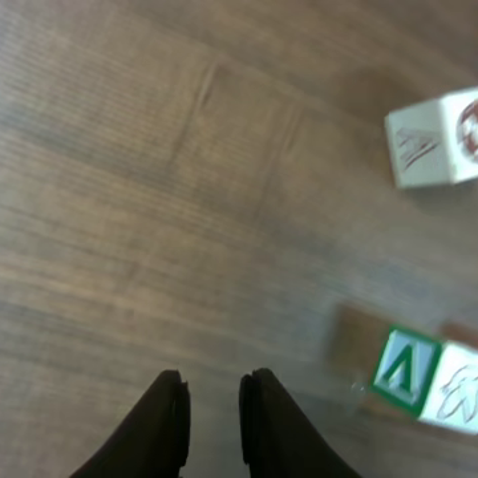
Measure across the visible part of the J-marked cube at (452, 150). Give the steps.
Physical size ≈ 3.0 cm
Opposite edges: (442, 97), (459, 181)
Size in pixels = √((459 − 442)² + (181 − 97)²) = 86 px
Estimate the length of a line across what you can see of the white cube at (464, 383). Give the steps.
Physical size ≈ 3.0 cm
Opposite edges: (450, 427), (475, 351)
Size in pixels = √((475 − 450)² + (427 − 351)²) = 80 px
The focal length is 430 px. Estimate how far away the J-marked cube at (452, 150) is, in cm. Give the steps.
Depth = focal length × physical size / size in pixels = 430 × 3.0 / 86 = 15.0 cm
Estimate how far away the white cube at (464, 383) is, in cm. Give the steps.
Depth = focal length × physical size / size in pixels = 430 × 3.0 / 80 = 16.1 cm
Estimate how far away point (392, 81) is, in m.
0.17
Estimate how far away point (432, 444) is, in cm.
19.3
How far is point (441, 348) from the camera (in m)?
0.15
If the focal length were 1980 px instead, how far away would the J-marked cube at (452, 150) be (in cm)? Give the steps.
Depth = focal length × physical size / size in pixels = 1980 × 3.0 / 86 = 69.1 cm
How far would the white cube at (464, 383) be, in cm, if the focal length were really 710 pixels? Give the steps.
Depth = focal length × physical size / size in pixels = 710 × 3.0 / 80 = 26.6 cm
